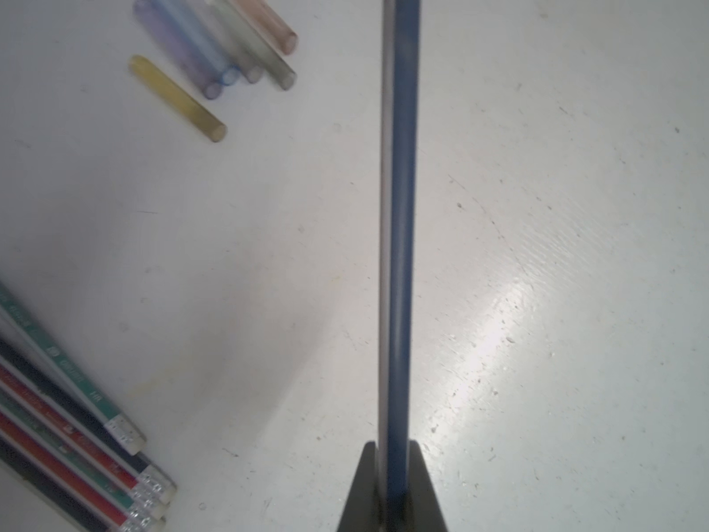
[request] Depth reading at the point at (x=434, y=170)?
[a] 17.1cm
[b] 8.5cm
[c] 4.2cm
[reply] [a]
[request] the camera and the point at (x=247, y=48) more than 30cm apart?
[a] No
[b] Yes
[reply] [a]
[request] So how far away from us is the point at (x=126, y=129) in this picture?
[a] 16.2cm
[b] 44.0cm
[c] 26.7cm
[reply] [a]
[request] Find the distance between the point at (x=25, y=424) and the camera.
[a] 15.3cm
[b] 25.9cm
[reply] [a]
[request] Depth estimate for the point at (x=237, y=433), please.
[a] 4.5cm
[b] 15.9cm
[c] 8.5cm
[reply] [b]
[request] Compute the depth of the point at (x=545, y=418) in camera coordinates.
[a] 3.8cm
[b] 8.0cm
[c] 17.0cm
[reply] [c]
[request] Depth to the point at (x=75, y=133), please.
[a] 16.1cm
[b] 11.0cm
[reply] [a]
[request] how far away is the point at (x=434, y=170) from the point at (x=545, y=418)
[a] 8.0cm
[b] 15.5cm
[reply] [b]
